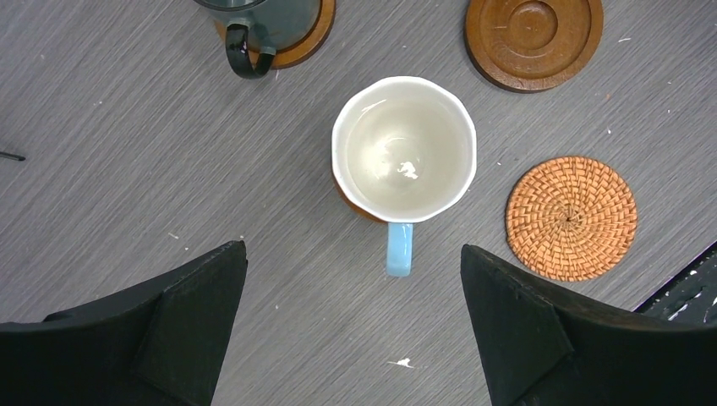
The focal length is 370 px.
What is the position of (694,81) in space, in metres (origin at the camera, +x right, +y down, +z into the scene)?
(0.279, -0.103, 0.300)

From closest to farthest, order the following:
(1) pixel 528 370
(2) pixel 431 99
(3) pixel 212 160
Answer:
1. (1) pixel 528 370
2. (2) pixel 431 99
3. (3) pixel 212 160

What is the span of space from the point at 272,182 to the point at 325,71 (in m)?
0.110

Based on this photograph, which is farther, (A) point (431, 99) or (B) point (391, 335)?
(B) point (391, 335)

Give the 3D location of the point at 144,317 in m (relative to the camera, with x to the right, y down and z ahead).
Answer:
(-0.047, 0.024, 0.079)

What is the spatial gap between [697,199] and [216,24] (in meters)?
0.440

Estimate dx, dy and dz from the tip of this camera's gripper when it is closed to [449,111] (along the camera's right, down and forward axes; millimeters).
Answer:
(53, -70, 52)

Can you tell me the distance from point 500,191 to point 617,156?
0.335 feet

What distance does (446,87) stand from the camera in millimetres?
317

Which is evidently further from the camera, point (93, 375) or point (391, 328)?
point (391, 328)

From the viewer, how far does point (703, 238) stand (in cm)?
30.6

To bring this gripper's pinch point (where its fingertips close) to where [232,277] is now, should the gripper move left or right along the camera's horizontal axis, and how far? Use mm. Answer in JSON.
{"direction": "left", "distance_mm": 44}

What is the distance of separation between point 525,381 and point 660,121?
32.2cm

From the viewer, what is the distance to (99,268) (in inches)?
13.95

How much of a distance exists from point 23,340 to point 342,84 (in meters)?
0.304

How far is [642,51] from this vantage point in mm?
302

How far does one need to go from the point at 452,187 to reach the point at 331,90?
0.172 metres

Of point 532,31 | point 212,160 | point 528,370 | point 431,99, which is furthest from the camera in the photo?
point 212,160

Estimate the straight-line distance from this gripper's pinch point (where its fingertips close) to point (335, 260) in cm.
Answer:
18.8

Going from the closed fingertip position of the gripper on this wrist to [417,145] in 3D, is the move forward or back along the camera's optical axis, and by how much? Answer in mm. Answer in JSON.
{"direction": "forward", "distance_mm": 55}

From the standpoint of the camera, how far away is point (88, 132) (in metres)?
0.348

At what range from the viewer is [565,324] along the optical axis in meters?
0.074

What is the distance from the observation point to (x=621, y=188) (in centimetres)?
30.4

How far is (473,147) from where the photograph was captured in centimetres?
20.0

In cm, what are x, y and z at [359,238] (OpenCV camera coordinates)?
(0.1, 2.9, 33.1)

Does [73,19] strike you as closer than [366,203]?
No

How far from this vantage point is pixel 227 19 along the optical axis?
246 millimetres
